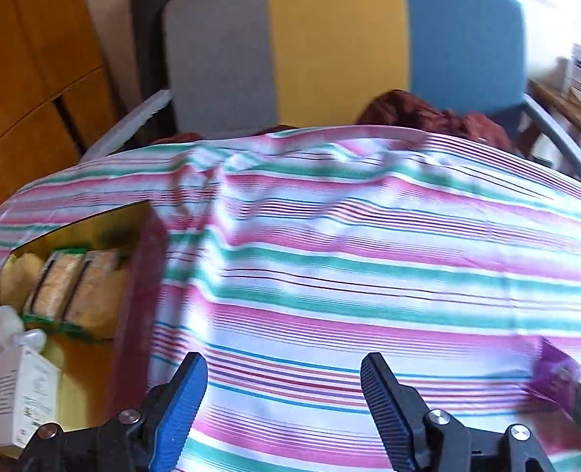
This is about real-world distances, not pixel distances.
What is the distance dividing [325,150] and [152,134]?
87.6 centimetres

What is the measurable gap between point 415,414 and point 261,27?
93.5 cm

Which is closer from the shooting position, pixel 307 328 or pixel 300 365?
pixel 300 365

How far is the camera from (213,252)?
28.2 centimetres

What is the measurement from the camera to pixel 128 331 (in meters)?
0.187

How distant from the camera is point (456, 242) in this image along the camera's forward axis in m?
0.276

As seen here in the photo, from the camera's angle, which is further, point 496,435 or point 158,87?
point 158,87

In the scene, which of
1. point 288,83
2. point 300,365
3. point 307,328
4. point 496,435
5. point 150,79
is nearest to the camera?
point 496,435

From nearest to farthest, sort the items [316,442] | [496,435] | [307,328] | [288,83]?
[496,435] < [316,442] < [307,328] < [288,83]

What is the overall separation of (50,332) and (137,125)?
705 millimetres

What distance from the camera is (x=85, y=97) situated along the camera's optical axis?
978 mm

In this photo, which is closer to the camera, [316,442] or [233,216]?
[316,442]

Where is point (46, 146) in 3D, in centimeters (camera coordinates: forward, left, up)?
(84.0, 93.4, 38.8)

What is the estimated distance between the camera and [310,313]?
0.237 m

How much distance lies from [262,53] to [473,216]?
75.1cm

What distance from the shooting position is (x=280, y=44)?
0.737 meters

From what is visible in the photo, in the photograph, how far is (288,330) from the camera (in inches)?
8.92

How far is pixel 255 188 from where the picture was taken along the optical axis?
0.365 m

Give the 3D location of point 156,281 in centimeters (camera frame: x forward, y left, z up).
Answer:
(25.5, 12.4, -3.9)

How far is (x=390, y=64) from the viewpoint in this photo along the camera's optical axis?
2.294ft

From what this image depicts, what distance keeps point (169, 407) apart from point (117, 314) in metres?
0.176

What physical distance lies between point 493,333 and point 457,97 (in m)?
0.751

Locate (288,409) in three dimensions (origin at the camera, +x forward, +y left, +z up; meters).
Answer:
(0.182, 0.001, -0.119)
